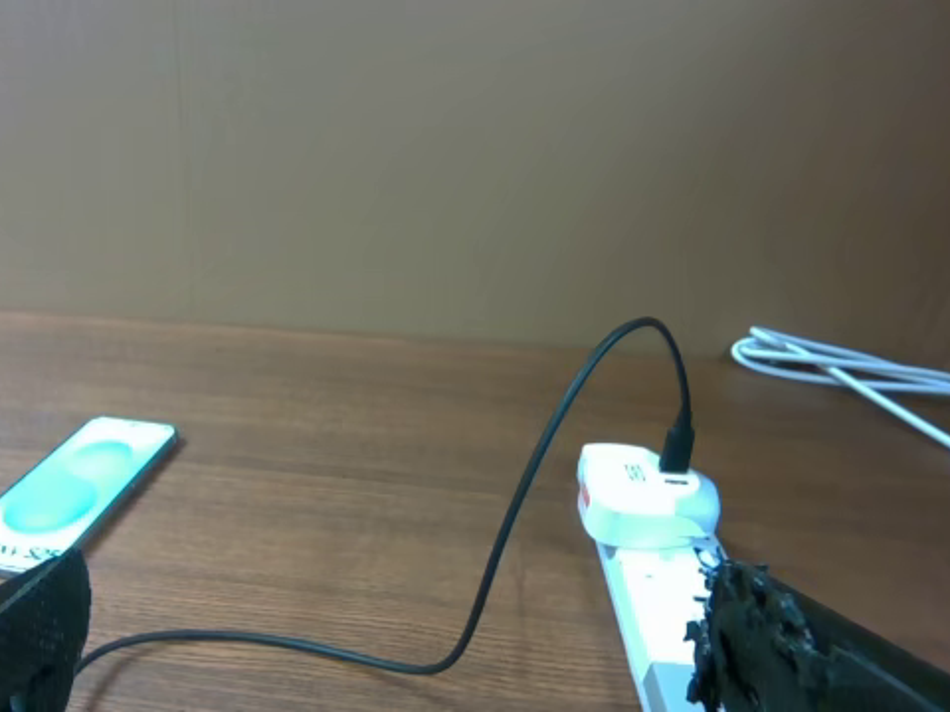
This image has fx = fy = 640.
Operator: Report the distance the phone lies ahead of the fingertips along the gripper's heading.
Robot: 21.8 centimetres
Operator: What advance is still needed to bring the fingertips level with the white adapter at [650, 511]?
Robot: 19.5 centimetres
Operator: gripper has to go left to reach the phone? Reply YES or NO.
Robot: YES
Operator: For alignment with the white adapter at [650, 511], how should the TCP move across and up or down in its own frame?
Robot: 12.8 centimetres to the right; 13.9 centimetres down
